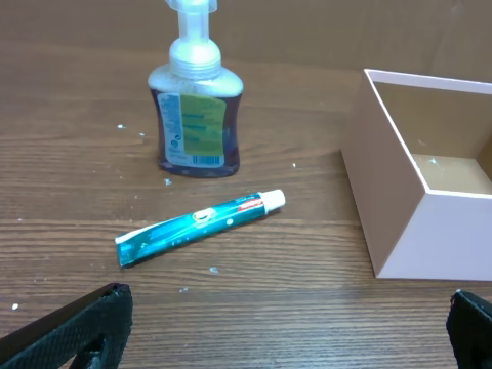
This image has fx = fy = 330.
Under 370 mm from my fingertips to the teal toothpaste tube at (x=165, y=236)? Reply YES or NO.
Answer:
YES.
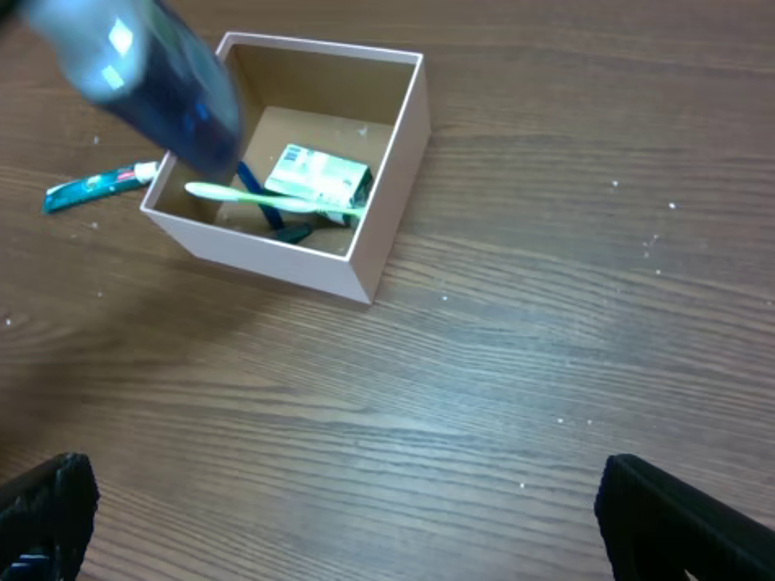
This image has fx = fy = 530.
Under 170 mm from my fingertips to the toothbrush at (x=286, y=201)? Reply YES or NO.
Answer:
NO.
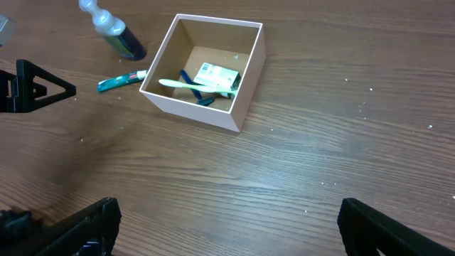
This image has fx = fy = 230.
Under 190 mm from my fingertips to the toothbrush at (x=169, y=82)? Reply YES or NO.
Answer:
NO.
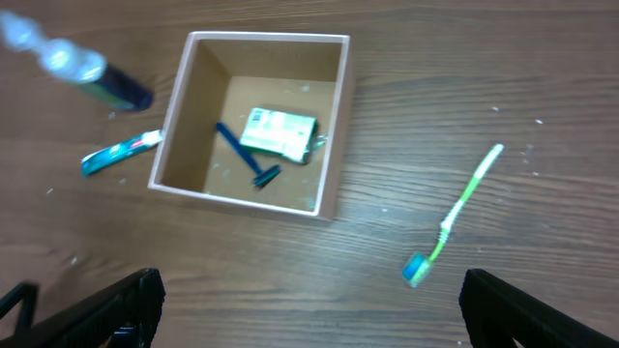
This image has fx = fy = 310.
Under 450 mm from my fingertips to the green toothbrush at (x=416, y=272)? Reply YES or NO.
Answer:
YES.
